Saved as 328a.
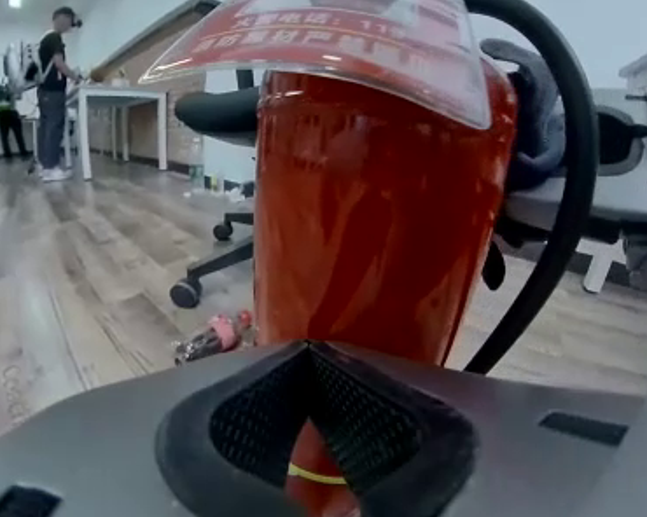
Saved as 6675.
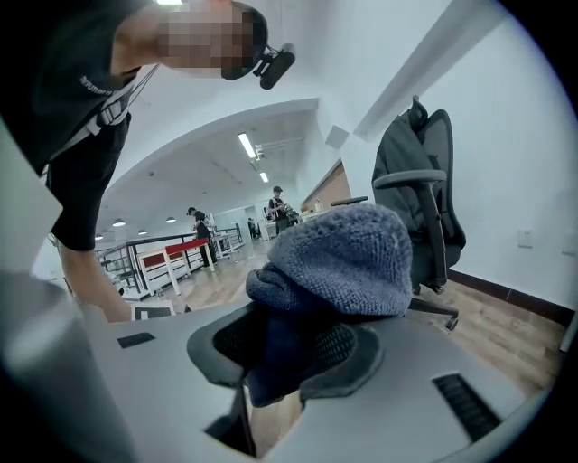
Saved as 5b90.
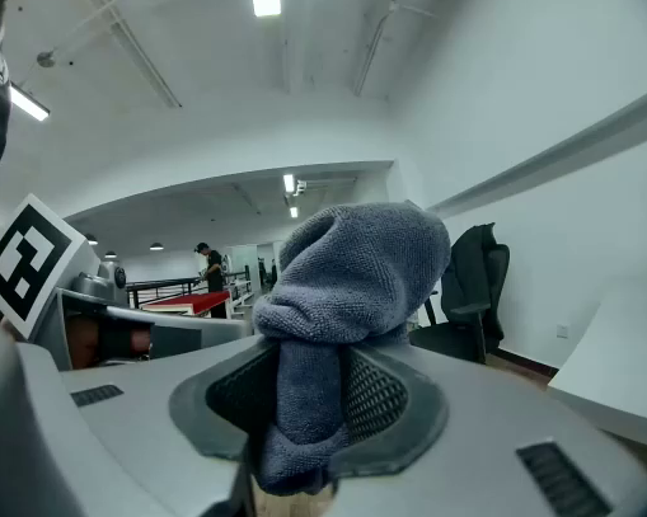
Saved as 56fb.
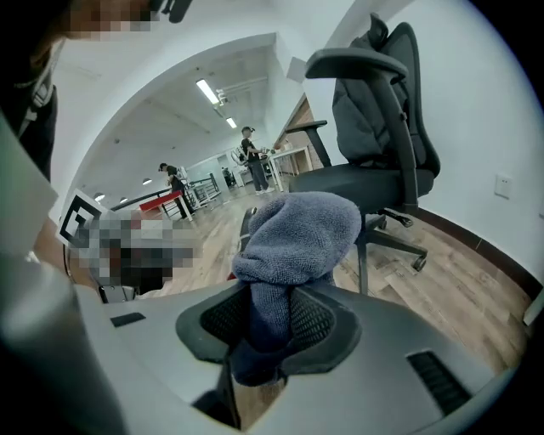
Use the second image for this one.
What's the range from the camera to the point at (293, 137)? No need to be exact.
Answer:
Estimated at 3.4 m.
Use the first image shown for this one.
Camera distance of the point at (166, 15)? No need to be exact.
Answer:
The depth is 1.4 m.
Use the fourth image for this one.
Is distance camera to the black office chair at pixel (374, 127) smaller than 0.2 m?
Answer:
No
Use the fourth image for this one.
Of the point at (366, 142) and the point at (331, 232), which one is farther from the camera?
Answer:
It's the point at (366, 142).
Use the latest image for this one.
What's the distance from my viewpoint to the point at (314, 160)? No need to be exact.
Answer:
It's roughly 2.3 m from the lens.
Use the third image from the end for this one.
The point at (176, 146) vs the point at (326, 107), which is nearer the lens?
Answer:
The point at (326, 107) is closer.
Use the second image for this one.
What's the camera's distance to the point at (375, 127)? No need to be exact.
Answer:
About 1.1 m.
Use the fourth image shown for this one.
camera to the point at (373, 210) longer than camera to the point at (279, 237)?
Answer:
Yes
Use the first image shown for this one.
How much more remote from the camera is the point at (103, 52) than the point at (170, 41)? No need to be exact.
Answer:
0.6 m behind.
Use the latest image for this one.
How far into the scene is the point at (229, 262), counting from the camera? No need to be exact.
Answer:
0.9 m from the camera.
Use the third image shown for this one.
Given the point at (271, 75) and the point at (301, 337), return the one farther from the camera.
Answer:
The point at (271, 75) is the more distant one.
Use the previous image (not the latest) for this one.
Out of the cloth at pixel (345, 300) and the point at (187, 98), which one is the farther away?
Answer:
The point at (187, 98) is more distant.
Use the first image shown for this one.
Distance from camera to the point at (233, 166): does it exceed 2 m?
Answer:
No
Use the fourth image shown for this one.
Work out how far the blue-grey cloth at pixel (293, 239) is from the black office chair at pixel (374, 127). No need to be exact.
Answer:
About 0.7 m, straight-line.
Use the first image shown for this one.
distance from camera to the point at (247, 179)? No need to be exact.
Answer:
Approximately 1.4 m.
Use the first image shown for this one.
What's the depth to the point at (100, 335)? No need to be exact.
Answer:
0.4 m.
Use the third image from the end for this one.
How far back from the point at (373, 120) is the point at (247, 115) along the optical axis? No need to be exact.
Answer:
Around 0.4 m, I think.
